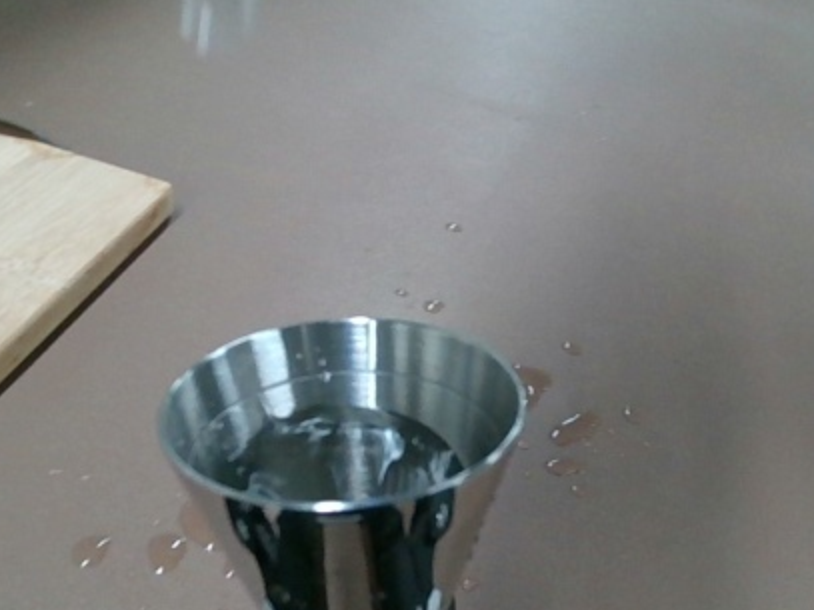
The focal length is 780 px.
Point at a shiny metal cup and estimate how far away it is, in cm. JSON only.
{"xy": [351, 561], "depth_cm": 9.0}
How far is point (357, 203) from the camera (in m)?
0.458
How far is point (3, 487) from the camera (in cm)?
27.9
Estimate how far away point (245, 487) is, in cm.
11.3
